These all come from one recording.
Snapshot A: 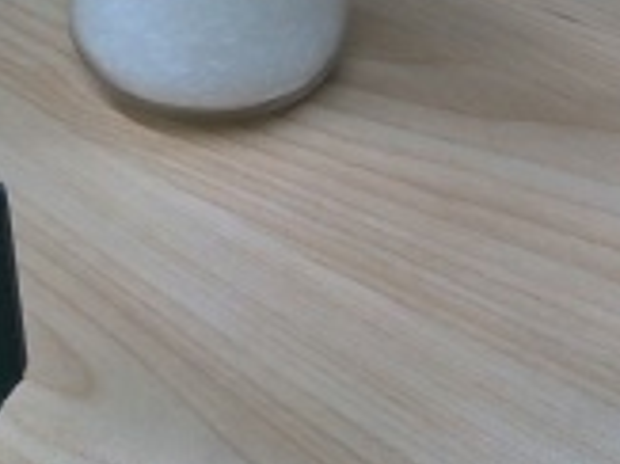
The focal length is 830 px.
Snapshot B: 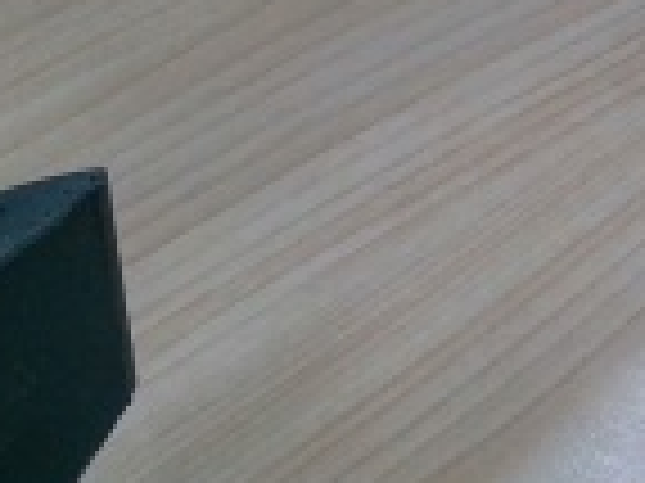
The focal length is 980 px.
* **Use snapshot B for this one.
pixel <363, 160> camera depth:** 5.5 inches
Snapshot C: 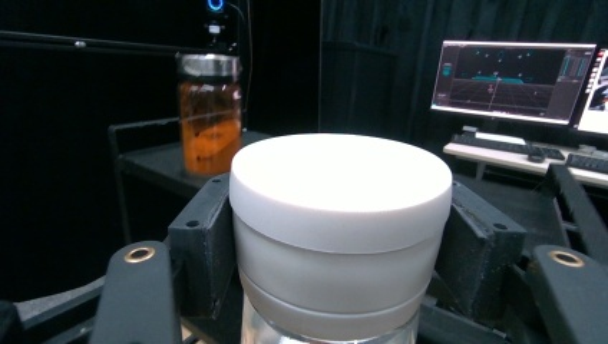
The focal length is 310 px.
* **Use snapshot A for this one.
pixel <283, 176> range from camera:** 6.2 inches
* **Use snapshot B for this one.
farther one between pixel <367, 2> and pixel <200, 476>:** Pixel <367, 2>
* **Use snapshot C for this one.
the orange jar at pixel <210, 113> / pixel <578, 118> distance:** 74.3 inches
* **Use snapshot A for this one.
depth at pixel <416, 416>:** 4.9 inches
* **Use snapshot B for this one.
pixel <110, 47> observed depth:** 6.6 inches
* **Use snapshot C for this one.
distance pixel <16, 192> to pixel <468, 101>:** 79.5 inches
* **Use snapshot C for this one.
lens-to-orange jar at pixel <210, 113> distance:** 10.9 inches
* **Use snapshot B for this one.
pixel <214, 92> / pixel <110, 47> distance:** 0.9 inches
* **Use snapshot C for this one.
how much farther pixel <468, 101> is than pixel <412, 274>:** 66.5 inches
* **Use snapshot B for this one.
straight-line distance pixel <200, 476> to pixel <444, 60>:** 2.9 inches
